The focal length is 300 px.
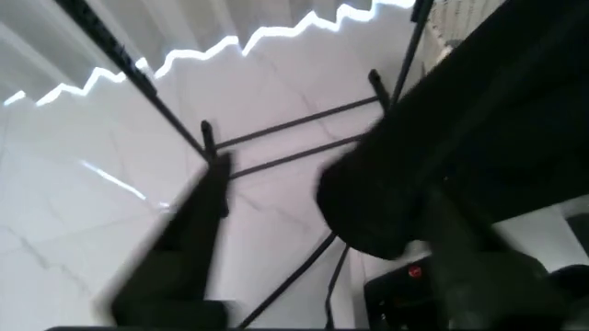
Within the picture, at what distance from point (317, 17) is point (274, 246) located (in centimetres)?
102.7

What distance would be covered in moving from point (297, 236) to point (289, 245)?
0.127 ft

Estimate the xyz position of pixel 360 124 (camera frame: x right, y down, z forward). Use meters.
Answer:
(0.262, -0.168, 1.157)

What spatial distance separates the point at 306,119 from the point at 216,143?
0.364 m

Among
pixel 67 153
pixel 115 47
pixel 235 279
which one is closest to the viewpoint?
pixel 115 47

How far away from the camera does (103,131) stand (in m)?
1.223

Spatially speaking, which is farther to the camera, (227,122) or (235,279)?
(227,122)

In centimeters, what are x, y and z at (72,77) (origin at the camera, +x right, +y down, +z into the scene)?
(-95.1, -39.1, 127.5)

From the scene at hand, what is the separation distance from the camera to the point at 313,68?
4.169ft

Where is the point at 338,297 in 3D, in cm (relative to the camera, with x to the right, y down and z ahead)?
(11.2, 31.7, 72.9)

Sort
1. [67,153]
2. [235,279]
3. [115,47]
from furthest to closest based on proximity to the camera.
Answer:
[67,153] → [235,279] → [115,47]

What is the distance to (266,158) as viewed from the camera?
1124 mm

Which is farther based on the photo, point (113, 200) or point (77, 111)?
point (77, 111)

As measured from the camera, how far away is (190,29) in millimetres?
1253

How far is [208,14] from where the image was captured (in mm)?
1225

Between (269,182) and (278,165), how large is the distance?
75 mm

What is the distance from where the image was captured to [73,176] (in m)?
1.149

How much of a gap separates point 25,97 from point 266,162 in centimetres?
114.5

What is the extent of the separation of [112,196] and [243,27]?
86.9 cm

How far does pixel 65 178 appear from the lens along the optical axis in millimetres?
1146

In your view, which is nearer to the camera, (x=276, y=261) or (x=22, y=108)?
(x=276, y=261)

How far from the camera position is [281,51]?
1.317 m

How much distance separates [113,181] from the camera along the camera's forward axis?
112.8 cm
